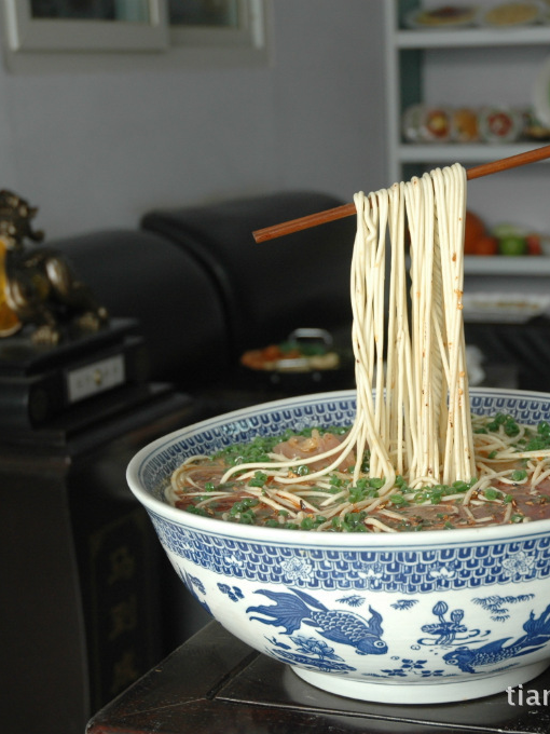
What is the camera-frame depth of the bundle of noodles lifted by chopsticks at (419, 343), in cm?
88.8
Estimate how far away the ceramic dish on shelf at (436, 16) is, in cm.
432.0
